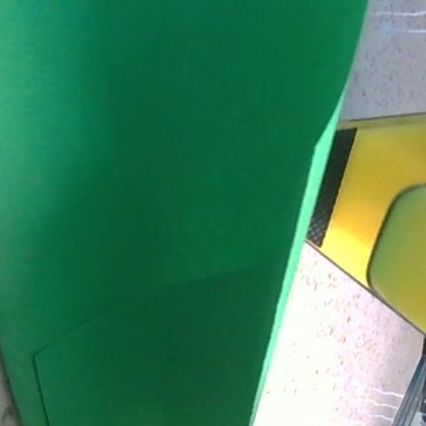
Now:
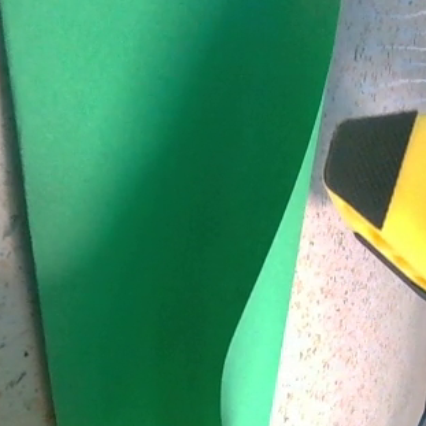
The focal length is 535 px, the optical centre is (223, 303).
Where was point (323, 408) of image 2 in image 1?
[315, 303]
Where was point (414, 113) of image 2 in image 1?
moved
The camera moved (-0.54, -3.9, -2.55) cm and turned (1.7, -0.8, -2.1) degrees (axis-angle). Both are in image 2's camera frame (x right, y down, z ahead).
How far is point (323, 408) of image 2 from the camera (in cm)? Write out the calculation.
Same point in image 1: (315, 303)
Lens distortion: small
With the camera's turn undone = (315, 303) rotated by (-1.7, 0.8, 2.1) degrees = (322, 322)
Shift in y = 322 - 408 = -86 px
Pixels from centre = 322 - 303 = 19 px
Depth = (focal length * move down - pixels from centre * move ahead) / shift = (535 * (-3.9) - 19 * (-2.55)) / (-86) = (-2086.5 - (-48.45)) / (-86) = -2038.05 / (-86) = 23.7 cm
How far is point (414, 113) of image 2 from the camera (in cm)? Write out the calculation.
Same point in image 1: it moved, so can't triangulate
Estimated depth ~ 12.6 cm
